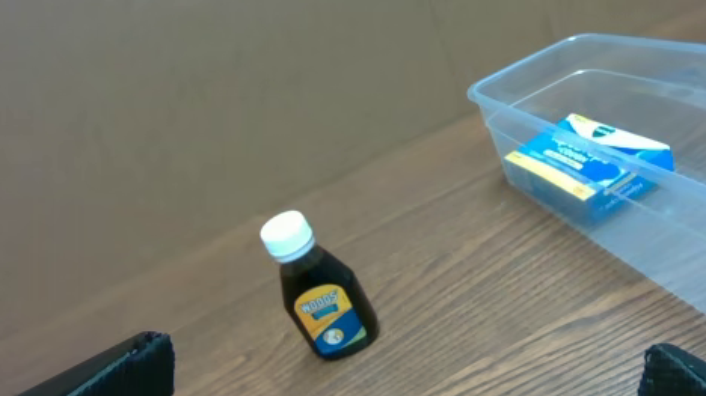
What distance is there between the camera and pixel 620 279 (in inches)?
11.90

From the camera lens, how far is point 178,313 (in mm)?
510

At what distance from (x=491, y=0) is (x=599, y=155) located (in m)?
0.380

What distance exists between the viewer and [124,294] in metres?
0.600

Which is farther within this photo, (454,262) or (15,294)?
(15,294)

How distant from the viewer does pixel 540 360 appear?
0.281 m

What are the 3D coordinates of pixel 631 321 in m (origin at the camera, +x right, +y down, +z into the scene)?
(0.165, 0.073, 0.274)

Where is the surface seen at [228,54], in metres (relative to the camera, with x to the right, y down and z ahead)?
(-0.134, -0.157, 0.548)

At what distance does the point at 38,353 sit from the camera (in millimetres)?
567

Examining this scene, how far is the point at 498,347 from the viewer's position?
0.302 meters

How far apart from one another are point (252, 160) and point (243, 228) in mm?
86

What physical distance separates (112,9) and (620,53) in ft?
1.579

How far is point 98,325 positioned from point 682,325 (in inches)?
21.78

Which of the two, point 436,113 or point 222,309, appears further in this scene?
point 436,113

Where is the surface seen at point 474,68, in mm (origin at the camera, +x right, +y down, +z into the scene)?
(155, -165, 606)

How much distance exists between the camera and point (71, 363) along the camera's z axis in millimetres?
516

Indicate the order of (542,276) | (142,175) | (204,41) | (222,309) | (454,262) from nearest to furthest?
(542,276) → (454,262) → (222,309) → (204,41) → (142,175)

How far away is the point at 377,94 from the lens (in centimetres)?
59.7

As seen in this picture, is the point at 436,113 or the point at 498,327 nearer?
the point at 498,327

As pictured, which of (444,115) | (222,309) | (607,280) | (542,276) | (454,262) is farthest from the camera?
(444,115)

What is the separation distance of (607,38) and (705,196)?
233mm

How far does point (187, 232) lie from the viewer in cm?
62.4

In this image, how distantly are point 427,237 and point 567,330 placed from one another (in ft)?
0.553
